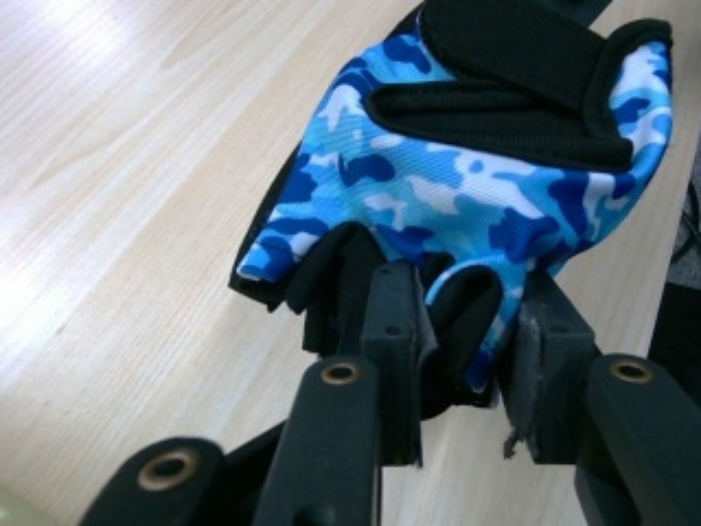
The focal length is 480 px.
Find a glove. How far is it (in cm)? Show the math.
Position in the image: (487, 136)
Edges: (331, 87), (600, 238)
Size in pixels = sqrt((600 - 331)**2 + (238 - 87)**2) = 308 px
True size ~ 5.9 cm
Distance = focal length * true size / size in pixels = 480 * 5.9 / 308 = 9.2 cm
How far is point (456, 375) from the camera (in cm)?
8.5
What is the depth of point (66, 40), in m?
0.272
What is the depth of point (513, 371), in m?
0.087
